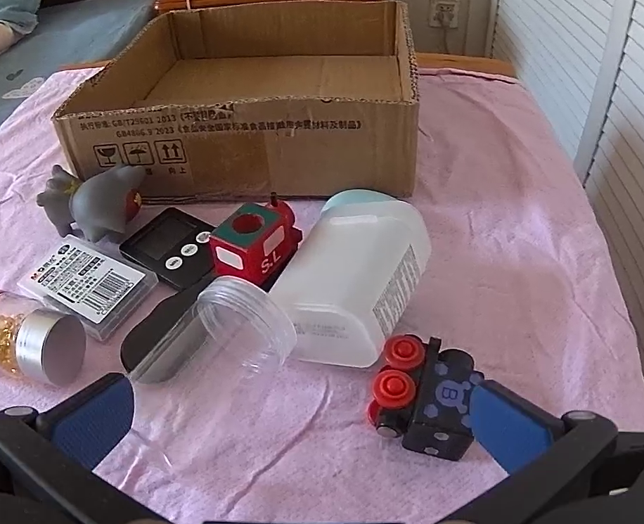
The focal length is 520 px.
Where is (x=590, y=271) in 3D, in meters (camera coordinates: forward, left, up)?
(0.306, -0.172, -0.006)

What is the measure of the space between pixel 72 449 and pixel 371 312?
0.17m

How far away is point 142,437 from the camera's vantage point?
9.45 inches

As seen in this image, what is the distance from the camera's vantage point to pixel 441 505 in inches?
8.39

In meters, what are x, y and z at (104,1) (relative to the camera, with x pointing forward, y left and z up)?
(1.065, 0.515, 0.623)

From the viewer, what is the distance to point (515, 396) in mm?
116

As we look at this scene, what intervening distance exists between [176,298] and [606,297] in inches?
10.25

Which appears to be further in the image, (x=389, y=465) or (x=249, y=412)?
(x=249, y=412)

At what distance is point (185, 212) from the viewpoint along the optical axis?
352 millimetres

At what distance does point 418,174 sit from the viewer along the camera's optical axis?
1.281 ft

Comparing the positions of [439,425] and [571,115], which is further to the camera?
[571,115]

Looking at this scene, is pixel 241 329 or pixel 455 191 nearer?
pixel 241 329

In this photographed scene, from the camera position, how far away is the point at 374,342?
240mm

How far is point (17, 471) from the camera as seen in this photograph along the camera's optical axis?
6.7 cm

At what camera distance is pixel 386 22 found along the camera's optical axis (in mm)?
499

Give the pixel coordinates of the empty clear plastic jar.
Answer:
(227, 333)

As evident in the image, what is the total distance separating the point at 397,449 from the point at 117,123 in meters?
0.27

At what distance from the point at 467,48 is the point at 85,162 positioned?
1332mm
